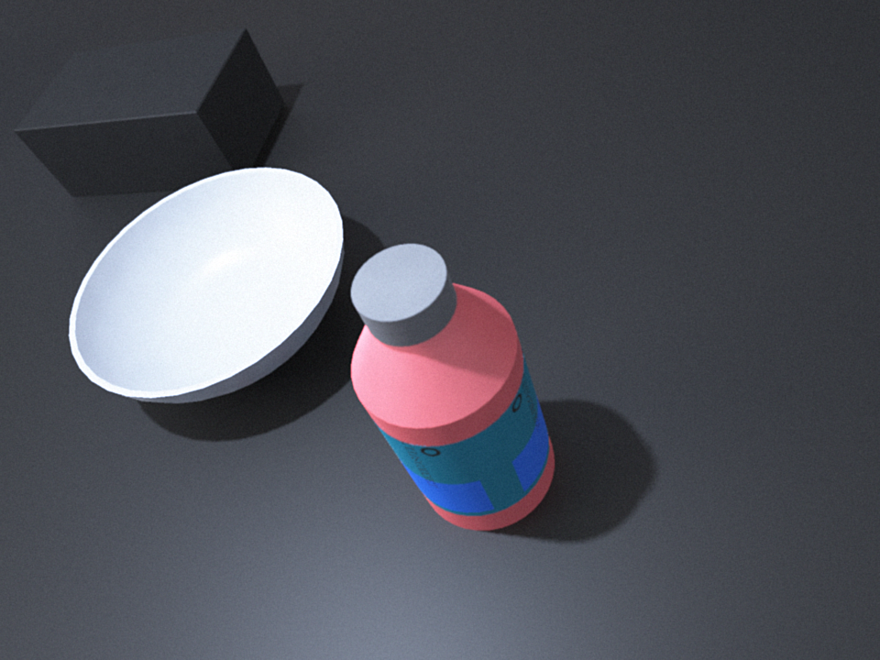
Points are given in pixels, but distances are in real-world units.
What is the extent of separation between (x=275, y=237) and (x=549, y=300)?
166 mm

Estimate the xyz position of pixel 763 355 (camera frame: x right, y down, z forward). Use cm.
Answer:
(13.7, 1.1, 31.3)

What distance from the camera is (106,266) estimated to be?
0.41m

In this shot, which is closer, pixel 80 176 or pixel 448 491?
pixel 448 491

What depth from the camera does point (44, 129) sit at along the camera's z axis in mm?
477

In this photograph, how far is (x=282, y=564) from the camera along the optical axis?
12.40 inches

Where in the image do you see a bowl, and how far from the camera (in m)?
(210, 287), 0.426 m

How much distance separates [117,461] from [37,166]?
313mm

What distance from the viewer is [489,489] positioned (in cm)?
27.1

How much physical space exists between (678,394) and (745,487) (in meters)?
0.05

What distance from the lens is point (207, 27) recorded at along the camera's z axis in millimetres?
634

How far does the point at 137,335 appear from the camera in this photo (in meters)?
0.40

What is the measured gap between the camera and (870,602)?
0.25 metres

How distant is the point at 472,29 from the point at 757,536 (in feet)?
1.29

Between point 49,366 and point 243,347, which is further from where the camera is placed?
point 49,366

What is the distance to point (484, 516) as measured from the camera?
28.9 centimetres

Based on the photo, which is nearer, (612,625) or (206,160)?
(612,625)

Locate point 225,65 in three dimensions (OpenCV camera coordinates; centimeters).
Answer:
(-13.4, -16.6, 46.4)
